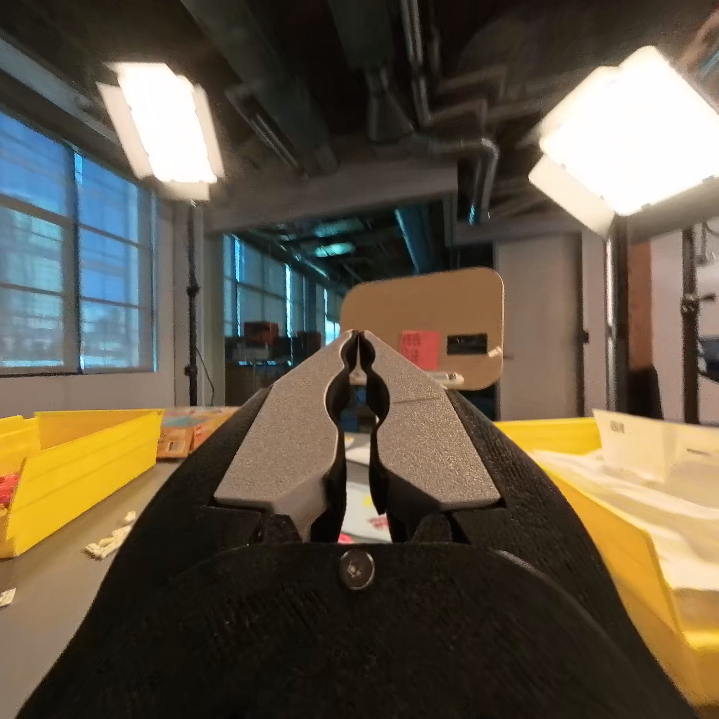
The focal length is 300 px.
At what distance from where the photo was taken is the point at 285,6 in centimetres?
187.0

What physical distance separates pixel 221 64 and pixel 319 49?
788mm

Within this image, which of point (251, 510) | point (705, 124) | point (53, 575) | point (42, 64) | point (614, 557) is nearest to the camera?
point (251, 510)

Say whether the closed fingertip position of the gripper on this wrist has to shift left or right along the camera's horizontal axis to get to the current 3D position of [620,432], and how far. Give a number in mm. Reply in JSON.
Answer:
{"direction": "right", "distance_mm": 269}

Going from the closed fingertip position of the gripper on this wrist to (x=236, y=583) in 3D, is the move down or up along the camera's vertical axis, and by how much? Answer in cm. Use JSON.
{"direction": "down", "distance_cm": 5.0}

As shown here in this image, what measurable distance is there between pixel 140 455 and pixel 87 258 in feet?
11.252

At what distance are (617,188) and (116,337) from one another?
390.8cm

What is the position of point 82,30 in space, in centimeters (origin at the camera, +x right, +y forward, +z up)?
(-185.6, 202.4, 220.5)

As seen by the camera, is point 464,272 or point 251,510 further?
point 464,272

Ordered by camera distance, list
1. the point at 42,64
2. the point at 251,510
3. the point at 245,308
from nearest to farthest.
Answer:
the point at 251,510, the point at 42,64, the point at 245,308

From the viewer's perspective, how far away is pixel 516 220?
3.743m

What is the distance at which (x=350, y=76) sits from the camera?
2401 millimetres

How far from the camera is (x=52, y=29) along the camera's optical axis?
1914mm

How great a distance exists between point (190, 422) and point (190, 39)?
2.954 m

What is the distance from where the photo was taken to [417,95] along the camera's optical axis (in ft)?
7.323

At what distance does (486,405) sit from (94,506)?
441.3cm

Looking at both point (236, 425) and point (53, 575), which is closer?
point (236, 425)

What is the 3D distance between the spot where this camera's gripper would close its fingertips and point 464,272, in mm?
505

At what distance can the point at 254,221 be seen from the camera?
3.426 meters

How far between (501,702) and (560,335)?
14.607 feet

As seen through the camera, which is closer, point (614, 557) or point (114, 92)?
point (614, 557)

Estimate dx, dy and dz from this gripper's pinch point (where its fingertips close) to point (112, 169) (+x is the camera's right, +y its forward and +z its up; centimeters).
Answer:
(-246.6, 285.9, 188.8)

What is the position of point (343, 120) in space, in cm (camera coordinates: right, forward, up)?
(-14.7, 286.0, 226.3)

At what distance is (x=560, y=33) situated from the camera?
2095 millimetres

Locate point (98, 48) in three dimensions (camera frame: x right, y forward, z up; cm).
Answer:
(-183.3, 212.0, 218.3)

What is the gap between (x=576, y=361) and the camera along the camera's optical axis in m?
3.676

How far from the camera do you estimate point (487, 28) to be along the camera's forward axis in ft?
6.867
